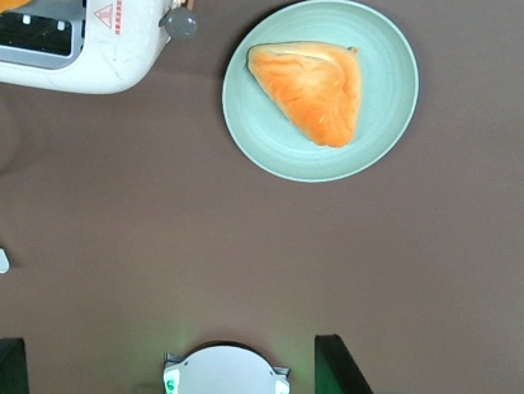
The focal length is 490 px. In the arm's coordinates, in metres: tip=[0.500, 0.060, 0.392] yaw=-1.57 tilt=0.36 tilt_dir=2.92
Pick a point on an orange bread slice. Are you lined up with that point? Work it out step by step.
Orange bread slice: pixel (311, 79)
Spot straight below the gripper: (227, 37)
Error right in the image ≈ 0.082 m
Error up in the image ≈ -0.030 m
Image right, in the arm's axes = (cos(yaw), sin(yaw)) = (cos(-1.57), sin(-1.57)) = (0.001, -1.000)
Image up, in the arm's axes = (-sin(yaw), cos(yaw)) = (1.000, 0.001)
Move = error right × image right + error up × image up = 0.082 × (0.001, -1.000) + (-0.030) × (1.000, 0.001) = (-0.030, -0.082) m
Goal = tip + move = (0.500, 0.060) + (-0.030, -0.082) = (0.470, -0.022) m
Length of the move = √((-0.030)² + (-0.082)²) = 0.087 m
Lined up (within 0.02 m)? 0.087 ≥ 0.02, so no
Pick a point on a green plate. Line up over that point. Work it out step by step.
Green plate: pixel (260, 130)
Spot straight below the gripper: (227, 37)
Error right in the image ≈ 0.036 m
Error up in the image ≈ -0.101 m
Image right, in the arm's axes = (cos(yaw), sin(yaw)) = (cos(-1.57), sin(-1.57)) = (0.001, -1.000)
Image up, in the arm's axes = (-sin(yaw), cos(yaw)) = (1.000, 0.001)
Move = error right × image right + error up × image up = 0.036 × (0.001, -1.000) + (-0.101) × (1.000, 0.001) = (-0.101, -0.036) m
Goal = tip + move = (0.500, 0.060) + (-0.101, -0.036) = (0.399, 0.024) m
Length of the move = √((-0.101)² + (-0.036)²) = 0.107 m
Lined up before the move (within 0.02 m)? 0.107 ≥ 0.02, so no
